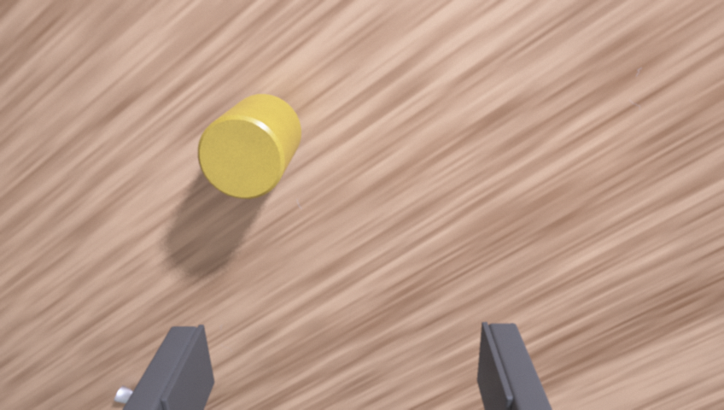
From the viewpoint of this photo, the spot at (476, 162) is 9.5 inches away.
The extra depth of the spot at (232, 93) over the cylinder near (249, 146) is 1.5 inches.
In the comparison between the spot at (714, 58) and the spot at (700, 238), the closer to the camera is the spot at (714, 58).
